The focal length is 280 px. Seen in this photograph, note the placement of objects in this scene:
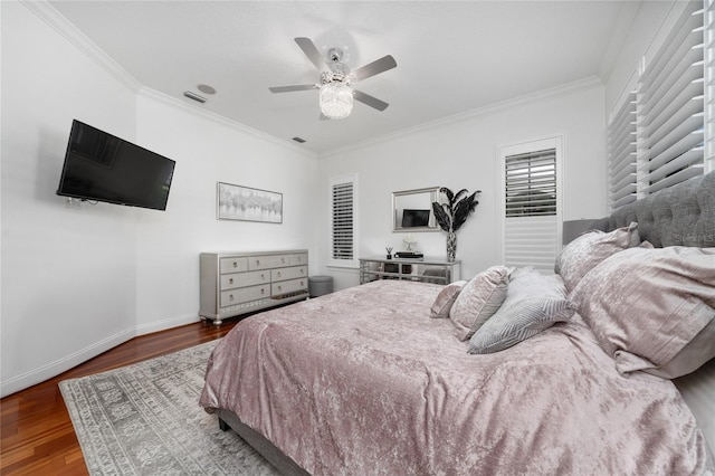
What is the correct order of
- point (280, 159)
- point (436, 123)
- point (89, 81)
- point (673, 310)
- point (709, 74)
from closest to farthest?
point (673, 310)
point (709, 74)
point (89, 81)
point (436, 123)
point (280, 159)

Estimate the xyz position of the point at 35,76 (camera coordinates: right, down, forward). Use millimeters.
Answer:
(-2522, -1263, 2152)

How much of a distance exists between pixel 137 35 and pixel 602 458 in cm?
381

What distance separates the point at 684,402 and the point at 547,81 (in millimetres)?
3485

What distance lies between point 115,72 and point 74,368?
288cm

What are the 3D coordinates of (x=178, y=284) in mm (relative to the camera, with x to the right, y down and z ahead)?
(-2332, 603, 3578)

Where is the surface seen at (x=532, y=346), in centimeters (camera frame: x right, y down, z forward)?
(58, 36, 91)

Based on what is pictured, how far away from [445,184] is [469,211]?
0.57 m

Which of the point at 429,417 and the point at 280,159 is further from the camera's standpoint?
the point at 280,159

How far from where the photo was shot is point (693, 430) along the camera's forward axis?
2.01 feet

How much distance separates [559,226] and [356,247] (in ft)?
9.88

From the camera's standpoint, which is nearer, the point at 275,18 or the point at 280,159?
the point at 275,18

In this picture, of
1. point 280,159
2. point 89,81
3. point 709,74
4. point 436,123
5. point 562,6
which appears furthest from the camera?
point 280,159

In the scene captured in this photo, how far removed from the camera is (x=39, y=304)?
7.24 ft

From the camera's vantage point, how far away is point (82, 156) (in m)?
2.26

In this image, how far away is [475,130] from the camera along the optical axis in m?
3.81

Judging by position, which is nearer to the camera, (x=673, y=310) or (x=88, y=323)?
(x=673, y=310)

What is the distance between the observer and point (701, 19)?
1.41m

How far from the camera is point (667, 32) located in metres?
1.66

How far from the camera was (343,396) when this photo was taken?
1.01 m

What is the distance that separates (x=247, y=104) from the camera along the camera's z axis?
3586mm

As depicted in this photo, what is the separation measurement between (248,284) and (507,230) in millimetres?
3593

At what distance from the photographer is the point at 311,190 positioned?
5512mm
